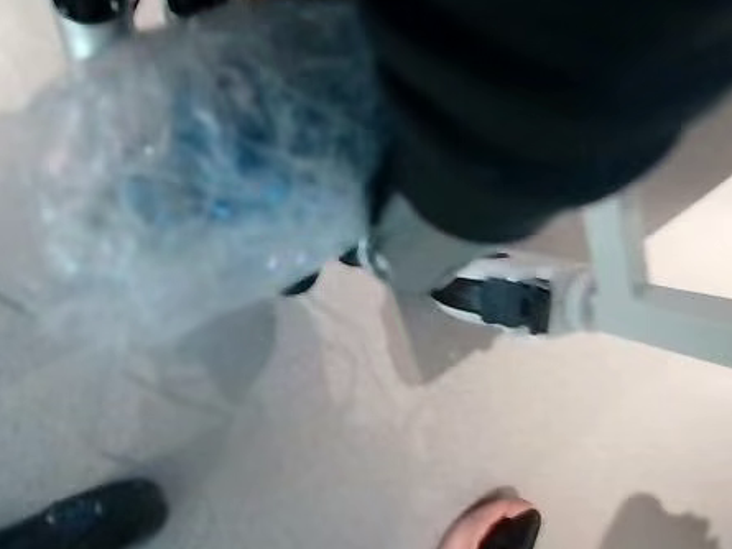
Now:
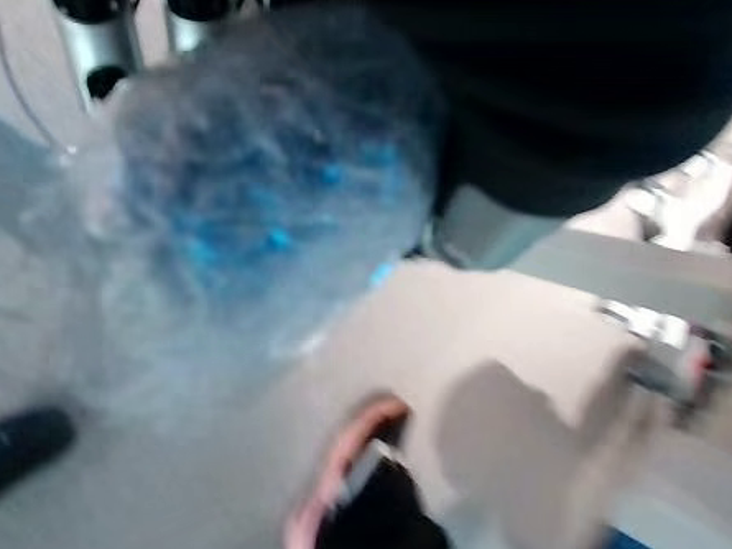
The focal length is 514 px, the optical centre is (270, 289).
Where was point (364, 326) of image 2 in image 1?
[484, 408]
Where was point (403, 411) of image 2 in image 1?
[527, 514]
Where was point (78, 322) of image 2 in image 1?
moved
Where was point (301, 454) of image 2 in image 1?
out of view
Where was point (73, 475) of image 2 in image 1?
out of view
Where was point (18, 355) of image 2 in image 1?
[119, 419]
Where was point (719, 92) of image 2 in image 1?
on the gripper
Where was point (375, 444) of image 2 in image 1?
out of view
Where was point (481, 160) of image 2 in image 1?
on the gripper
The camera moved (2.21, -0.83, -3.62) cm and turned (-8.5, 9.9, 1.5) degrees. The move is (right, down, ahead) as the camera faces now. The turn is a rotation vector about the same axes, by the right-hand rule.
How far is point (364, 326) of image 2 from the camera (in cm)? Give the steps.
In image 1: (484, 408)
Lens distortion: small
With the camera's turn undone = (484, 408) rotated by (8.5, -9.9, -1.5) degrees = (384, 321)
Disparity in x = 384 − 364 = 20 px
Pixels from centre = 384 − 270 = 114 px
Depth = (focal length × move right − pixels from centre × move ahead) ÷ disparity = (514 × 2.21 − 114 × (-3.62)) ÷ 20 = (1135.94 − (-412.68)) ÷ 20 = 1548.62 ÷ 20 = 77.4 cm
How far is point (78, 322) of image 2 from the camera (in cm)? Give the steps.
In image 1: it moved, so can't triangulate
Estimated depth ≈ 11.8 cm
